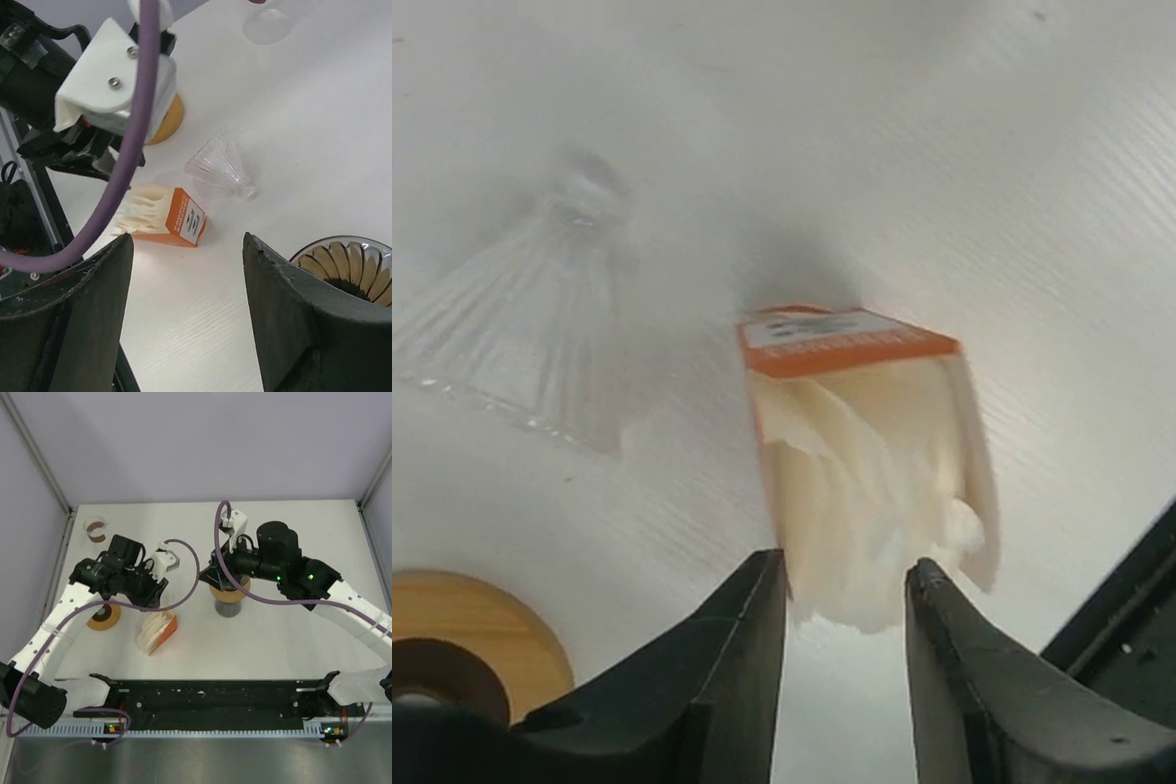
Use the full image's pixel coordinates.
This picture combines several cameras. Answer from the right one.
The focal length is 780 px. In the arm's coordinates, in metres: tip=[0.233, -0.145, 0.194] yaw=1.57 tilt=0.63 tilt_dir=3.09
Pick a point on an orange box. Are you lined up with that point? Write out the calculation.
Orange box: pixel (850, 343)
Where the gripper would land, going straight down: (835, 495)
Gap right in the image ≈ 0.004 m
Gap up in the image ≈ 0.040 m
Image right, in the arm's axes = (cos(yaw), sin(yaw)) = (cos(1.57), sin(1.57)) = (0.001, 1.000)
Image up, in the arm's axes = (-sin(yaw), cos(yaw)) = (-1.000, 0.001)
Move = gap right × image right + gap up × image up = 0.004 × (0.001, 1.000) + 0.040 × (-1.000, 0.001) = (-0.040, 0.004) m
Goal = tip + move = (0.233, -0.145) + (-0.040, 0.004) = (0.193, -0.141) m
Distance to move = √((-0.040)² + 0.004²) = 0.040 m
Lined up (within 0.02 m)? 0.040 ≥ 0.02, so no
